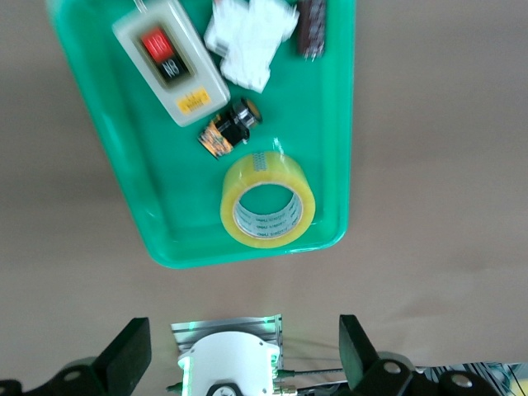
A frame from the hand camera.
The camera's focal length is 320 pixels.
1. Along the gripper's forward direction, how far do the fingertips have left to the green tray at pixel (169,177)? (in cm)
23.3 centimeters
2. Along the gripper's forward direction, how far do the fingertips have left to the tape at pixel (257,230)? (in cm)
23.9 centimeters
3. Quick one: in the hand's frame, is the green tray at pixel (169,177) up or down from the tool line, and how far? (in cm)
up 7.1 centimeters
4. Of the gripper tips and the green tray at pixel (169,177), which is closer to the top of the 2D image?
the green tray at pixel (169,177)
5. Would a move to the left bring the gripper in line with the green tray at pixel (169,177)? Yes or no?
yes
